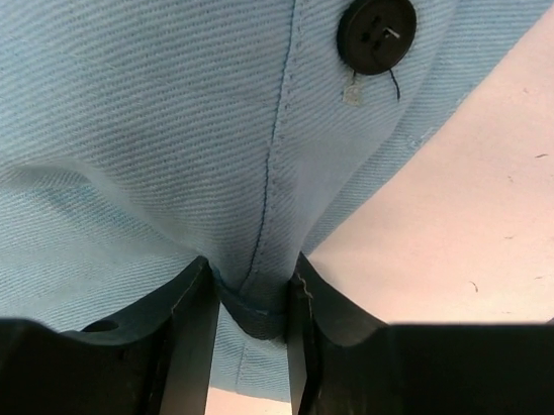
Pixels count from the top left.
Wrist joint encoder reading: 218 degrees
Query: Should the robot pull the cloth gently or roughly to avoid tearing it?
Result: Gently
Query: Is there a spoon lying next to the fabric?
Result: No, there's no spoon in view.
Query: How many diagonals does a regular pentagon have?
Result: Five diagonals
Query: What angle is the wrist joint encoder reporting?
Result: 218 degrees
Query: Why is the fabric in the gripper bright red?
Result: The fabric isn't red; it's light blue.
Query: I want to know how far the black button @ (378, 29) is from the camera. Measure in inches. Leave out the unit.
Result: 3.6
